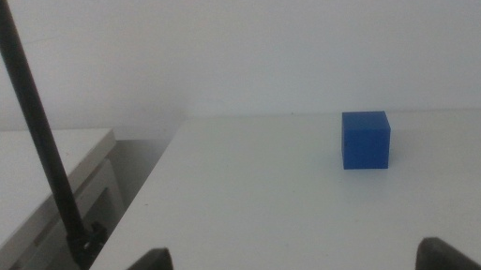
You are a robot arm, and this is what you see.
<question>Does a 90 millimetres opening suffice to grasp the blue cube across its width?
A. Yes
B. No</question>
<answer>A. Yes</answer>
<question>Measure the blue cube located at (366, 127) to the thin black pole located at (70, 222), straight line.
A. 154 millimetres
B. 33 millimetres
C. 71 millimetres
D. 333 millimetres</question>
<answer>D. 333 millimetres</answer>
